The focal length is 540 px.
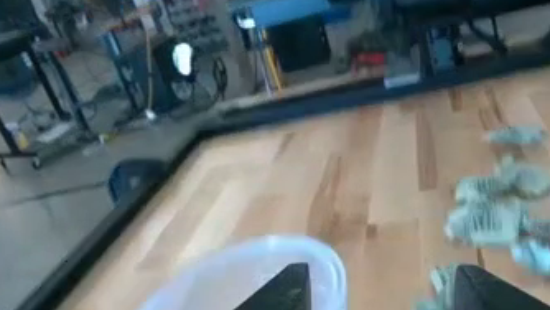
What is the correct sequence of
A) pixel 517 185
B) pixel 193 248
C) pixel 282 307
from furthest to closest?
pixel 193 248
pixel 517 185
pixel 282 307

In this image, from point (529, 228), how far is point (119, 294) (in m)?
0.271

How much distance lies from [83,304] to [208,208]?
11.6 centimetres

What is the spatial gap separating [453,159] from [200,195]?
21.3cm

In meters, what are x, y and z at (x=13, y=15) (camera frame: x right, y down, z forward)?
(-1.497, -0.798, 3.328)

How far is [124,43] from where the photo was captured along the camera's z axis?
3.228 metres

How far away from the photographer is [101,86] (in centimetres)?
354.4

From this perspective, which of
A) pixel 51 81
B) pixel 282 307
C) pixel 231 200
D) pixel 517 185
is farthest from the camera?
pixel 51 81

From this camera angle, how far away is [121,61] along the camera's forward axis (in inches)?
126.07

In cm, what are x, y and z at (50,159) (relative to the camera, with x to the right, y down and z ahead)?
(-124.8, 3.0, 314.7)

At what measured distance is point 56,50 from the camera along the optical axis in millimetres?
3648

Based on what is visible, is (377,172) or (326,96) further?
(326,96)

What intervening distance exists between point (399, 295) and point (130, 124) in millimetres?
3157

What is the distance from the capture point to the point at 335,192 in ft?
1.310

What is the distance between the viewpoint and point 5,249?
2.314m

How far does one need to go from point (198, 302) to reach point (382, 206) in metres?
0.159

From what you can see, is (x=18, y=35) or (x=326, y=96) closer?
(x=326, y=96)

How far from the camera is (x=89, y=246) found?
1.433 ft

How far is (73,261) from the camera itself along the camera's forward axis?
422 millimetres

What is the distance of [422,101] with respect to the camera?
48.9 cm

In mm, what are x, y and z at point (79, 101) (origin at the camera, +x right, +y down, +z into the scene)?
(-1192, -324, 3479)

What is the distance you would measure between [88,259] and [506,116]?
0.350 meters

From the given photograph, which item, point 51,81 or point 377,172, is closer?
point 377,172
